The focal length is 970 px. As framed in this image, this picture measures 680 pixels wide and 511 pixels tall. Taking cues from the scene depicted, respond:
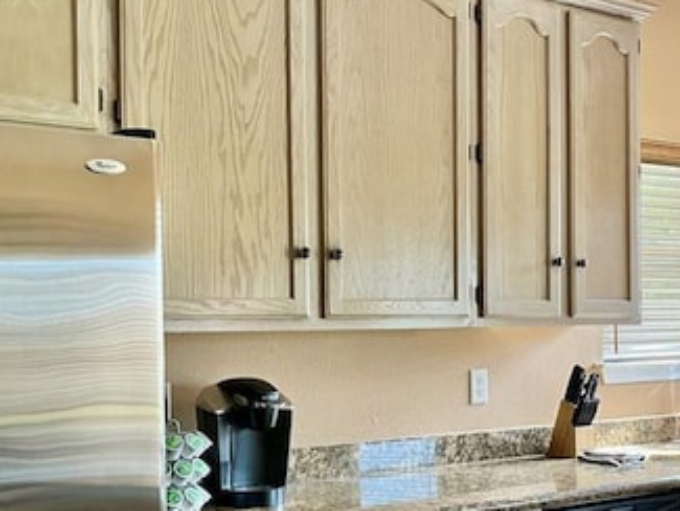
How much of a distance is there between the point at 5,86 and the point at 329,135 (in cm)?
84

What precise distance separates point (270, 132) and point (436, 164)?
1.79 feet

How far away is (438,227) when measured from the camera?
112 inches

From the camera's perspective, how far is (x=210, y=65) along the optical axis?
2502mm

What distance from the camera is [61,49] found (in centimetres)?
228

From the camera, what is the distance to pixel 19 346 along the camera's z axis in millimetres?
1824

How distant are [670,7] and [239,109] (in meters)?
2.18

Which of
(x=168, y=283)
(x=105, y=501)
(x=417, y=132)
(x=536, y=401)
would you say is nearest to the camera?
(x=105, y=501)

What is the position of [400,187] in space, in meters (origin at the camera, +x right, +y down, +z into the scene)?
(0.17, -0.19, 2.79)

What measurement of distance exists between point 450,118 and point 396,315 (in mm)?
619

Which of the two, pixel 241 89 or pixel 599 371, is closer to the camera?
pixel 241 89

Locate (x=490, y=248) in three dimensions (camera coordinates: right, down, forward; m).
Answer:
(0.46, -0.02, 2.94)

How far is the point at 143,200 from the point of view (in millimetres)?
1985

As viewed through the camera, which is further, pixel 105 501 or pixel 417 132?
pixel 417 132

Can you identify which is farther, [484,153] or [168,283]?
[484,153]

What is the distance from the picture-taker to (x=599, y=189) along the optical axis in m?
3.21

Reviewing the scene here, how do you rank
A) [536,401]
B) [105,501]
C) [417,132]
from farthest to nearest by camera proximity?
[536,401] > [417,132] > [105,501]

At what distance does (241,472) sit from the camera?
98.4 inches

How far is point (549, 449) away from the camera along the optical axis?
3345 mm

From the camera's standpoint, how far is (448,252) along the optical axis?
9.38ft

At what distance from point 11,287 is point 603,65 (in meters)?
2.18

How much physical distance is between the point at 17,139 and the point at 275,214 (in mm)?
826

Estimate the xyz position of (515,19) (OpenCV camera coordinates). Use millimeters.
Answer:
(548, -729, 3065)
